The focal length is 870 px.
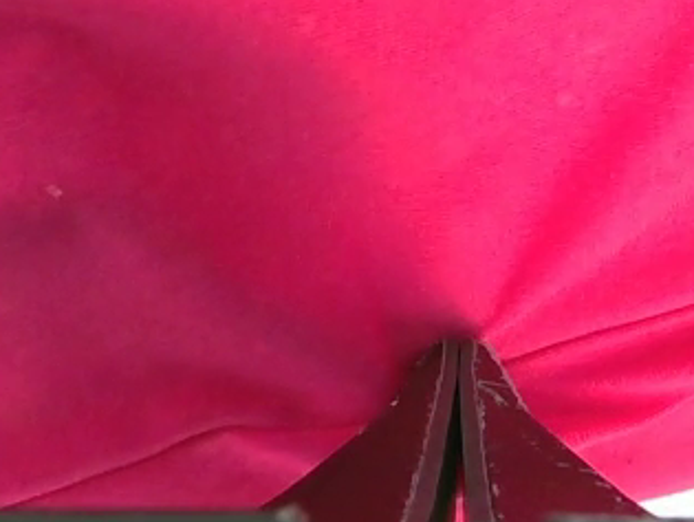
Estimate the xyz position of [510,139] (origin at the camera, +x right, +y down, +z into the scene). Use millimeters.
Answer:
(24, -18, 128)

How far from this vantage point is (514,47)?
12.4 centimetres

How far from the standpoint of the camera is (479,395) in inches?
4.42

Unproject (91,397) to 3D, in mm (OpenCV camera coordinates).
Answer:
(-41, 22, 146)

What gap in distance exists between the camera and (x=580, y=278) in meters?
0.137

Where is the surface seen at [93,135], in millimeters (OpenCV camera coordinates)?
(-36, -18, 130)

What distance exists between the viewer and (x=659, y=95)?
0.421ft

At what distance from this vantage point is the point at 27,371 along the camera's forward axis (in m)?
0.143

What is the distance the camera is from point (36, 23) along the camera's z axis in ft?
0.401

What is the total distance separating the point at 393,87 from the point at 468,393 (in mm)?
45

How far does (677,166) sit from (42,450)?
11.3cm

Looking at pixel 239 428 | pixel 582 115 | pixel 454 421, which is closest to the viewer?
pixel 454 421

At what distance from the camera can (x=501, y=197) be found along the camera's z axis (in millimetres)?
130

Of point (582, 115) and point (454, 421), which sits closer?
point (454, 421)

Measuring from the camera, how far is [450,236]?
0.132 meters

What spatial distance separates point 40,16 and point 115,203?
0.028 metres

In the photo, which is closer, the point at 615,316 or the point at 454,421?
the point at 454,421

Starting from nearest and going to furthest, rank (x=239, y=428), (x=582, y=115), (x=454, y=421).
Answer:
(x=454, y=421) → (x=582, y=115) → (x=239, y=428)

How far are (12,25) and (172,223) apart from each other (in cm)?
3.4

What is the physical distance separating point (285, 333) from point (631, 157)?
6.1 centimetres

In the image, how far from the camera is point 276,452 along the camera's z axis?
0.151 metres

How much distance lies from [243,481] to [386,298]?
0.043 metres

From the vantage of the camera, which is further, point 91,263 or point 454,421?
point 91,263
